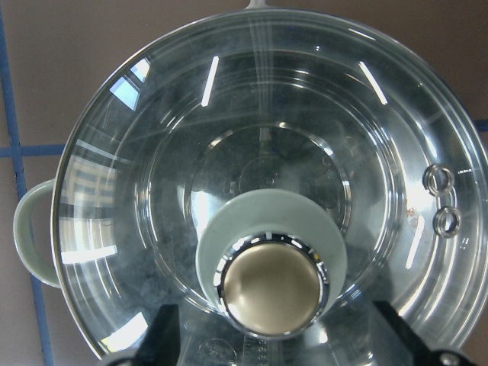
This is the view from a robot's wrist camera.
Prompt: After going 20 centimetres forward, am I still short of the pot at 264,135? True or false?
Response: false

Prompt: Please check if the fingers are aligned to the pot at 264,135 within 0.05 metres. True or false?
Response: false

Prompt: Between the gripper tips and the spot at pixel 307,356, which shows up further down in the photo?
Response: the spot at pixel 307,356

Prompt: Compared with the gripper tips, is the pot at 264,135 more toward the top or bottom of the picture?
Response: top

